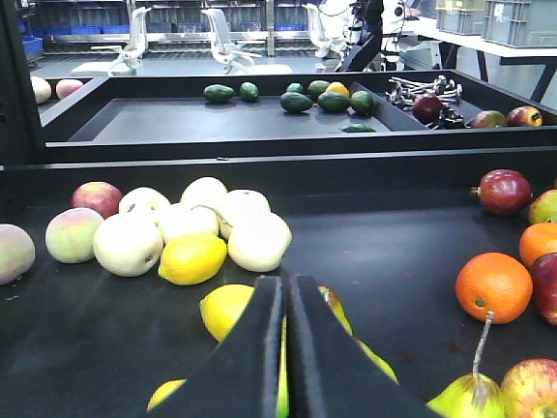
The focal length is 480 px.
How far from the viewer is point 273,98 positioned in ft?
5.21

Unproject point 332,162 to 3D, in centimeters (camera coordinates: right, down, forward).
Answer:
(9.6, -8.4, 85.8)

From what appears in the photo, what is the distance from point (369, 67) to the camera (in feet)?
8.24

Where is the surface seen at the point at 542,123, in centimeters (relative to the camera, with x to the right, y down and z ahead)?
(61.0, -19.8, 110.3)

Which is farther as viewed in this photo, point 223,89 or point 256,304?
point 223,89

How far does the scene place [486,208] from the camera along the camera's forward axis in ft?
2.61

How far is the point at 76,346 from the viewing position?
0.53 metres

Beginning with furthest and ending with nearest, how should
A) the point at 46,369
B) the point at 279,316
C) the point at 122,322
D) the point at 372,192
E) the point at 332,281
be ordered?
the point at 372,192 > the point at 332,281 > the point at 122,322 > the point at 46,369 > the point at 279,316

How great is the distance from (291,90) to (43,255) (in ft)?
3.29

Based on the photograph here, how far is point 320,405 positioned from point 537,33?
2.48 meters

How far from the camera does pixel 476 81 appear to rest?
1468mm

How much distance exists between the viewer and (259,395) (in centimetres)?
7.0

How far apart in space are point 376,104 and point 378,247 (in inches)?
29.57

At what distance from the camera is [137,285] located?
0.63 metres

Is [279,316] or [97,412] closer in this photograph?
[279,316]

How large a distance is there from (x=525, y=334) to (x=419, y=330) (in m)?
0.12

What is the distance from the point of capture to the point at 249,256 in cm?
62.3

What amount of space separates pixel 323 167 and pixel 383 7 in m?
1.78

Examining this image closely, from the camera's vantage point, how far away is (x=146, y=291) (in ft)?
2.03

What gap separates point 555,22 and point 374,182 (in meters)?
1.78

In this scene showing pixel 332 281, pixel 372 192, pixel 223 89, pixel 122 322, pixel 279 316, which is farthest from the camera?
pixel 223 89

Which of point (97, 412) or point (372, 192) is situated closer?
point (97, 412)

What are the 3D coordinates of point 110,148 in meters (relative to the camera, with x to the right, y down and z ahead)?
(-0.321, -0.116, 0.921)
